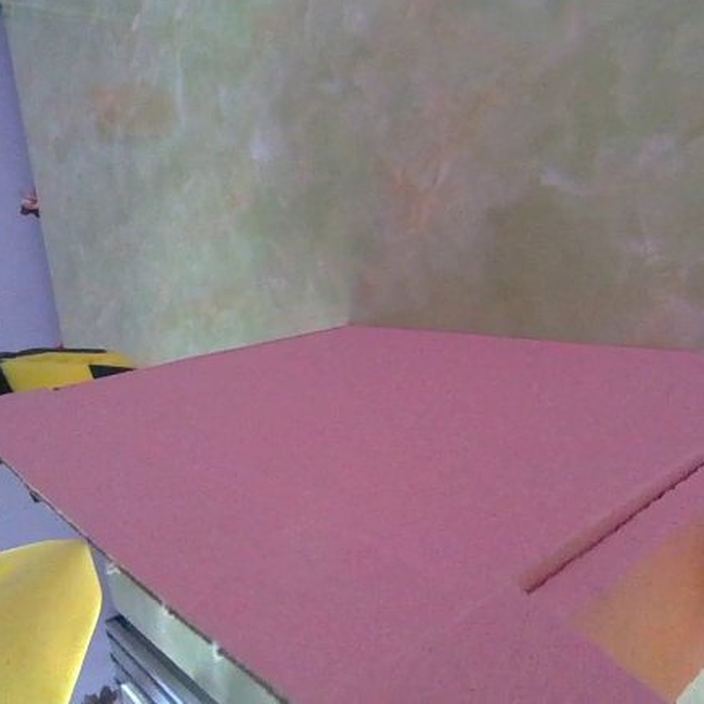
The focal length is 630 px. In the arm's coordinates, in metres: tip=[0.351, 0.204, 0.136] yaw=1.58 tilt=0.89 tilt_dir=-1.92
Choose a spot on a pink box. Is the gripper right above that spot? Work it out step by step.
Pink box: pixel (383, 510)
Where the gripper would land: (408, 563)
Offset right in the image: about -0.008 m
Offset up in the image: about 0.005 m
Image right, in the arm's axes = (cos(yaw), sin(yaw)) = (cos(1.58), sin(1.58)) = (-0.009, 1.000)
Image up, in the arm's axes = (-sin(yaw), cos(yaw)) = (-1.000, -0.009)
Move = offset right * image right + offset up * image up = -0.008 * (-0.009, 1.000) + 0.005 * (-1.000, -0.009) = (-0.005, -0.008) m
Target = tip + move = (0.351, 0.204) + (-0.005, -0.008) = (0.346, 0.196) m
Length of the move = sqrt((-0.005)^2 + (-0.008)^2) = 0.009 m
Lined up (within 0.02 m)? 0.009 < 0.02, so yes
